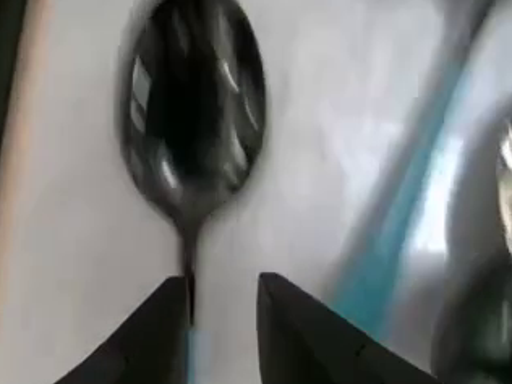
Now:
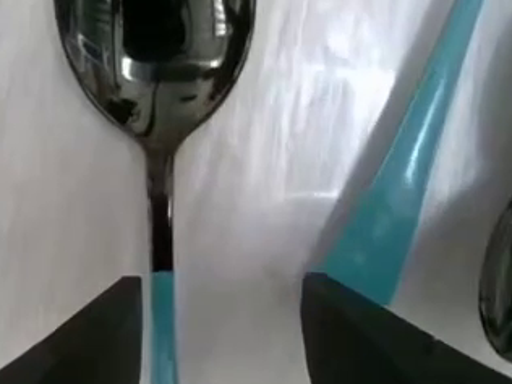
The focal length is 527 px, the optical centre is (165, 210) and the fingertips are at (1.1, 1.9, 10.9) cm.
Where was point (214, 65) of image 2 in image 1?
[233, 167]
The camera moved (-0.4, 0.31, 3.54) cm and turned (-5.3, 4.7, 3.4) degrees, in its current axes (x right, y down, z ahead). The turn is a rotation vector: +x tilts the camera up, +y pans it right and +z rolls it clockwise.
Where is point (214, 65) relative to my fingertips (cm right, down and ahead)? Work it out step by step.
Match in image 1: (233, 167)
Lens distortion: small
Corrected for the turn = (233, 167) rotated by (5.3, -4.7, -3.4) degrees = (186, 115)
Disparity in y = 115 - 65 = 50 px
Pixels from centre = 115 - 210 = -95 px
Depth = (focal length * move down - pixels from centre * move ahead) / disparity = (527 * 0.31 - (-95) * 3.54) / 50 = (163.37 - (-336.3)) / 50 = 499.67 / 50 = 10.0 cm
Right of the camera = (x - centre x) * depth / focal length = (214 - 165) * 10.0 / 527 = 0.9 cm
Down from the camera = (y - centre y) * depth / focal length = (65 - 210) * 10.0 / 527 = -2.8 cm
Offset = (right, down, depth) - fingertips = (0.9, -2.8, 10.0) - (1.1, 1.9, 10.9) = (-0.2, -4.7, -0.9) cm
Between the fingers? no
